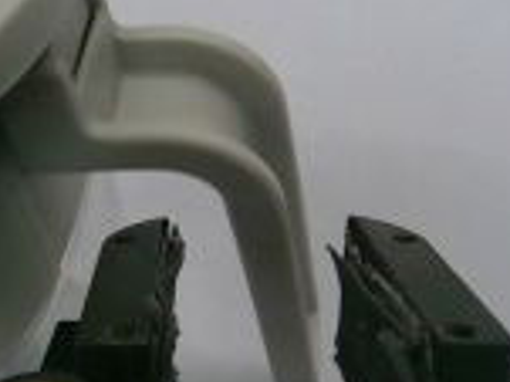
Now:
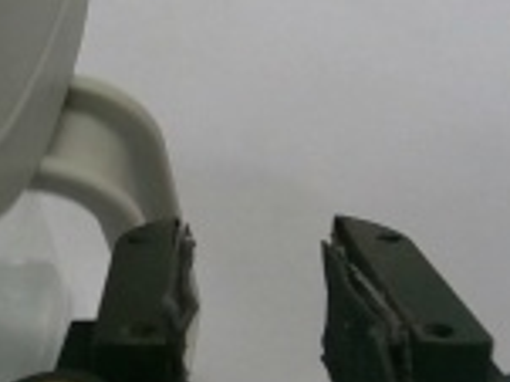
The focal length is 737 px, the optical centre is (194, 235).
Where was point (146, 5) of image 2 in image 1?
out of view
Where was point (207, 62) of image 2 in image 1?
[265, 48]
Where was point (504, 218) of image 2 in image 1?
out of view
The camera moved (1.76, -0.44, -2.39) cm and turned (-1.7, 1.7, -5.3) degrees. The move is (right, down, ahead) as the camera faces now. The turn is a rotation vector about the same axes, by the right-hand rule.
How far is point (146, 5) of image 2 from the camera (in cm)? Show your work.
Match in image 1: out of view, so can't triangulate
Depth by eye ≈ 29.1 cm
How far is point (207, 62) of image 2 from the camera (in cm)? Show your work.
Match in image 1: (265, 48)
Lens distortion: small
With the camera's turn undone = (265, 48) rotated by (1.7, -1.7, 5.3) degrees = (262, 32)
Shift in x = 262 − 207 = 55 px
Pixels from centre = 262 − 194 = 68 px
Depth = (focal length × move right − pixels from centre × move ahead) ÷ shift = (737 × 1.76 − 68 × (-2.39)) ÷ 55 = (1297.12 − (-162.52)) ÷ 55 = 1459.64 ÷ 55 = 26.5 cm
